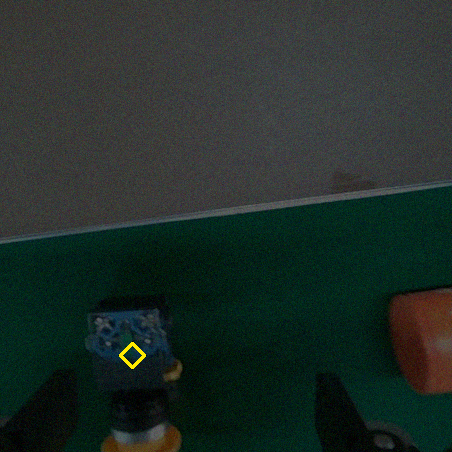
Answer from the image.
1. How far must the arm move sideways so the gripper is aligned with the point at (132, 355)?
left: 0.030 m
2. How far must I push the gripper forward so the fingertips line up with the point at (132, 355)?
0.016 m
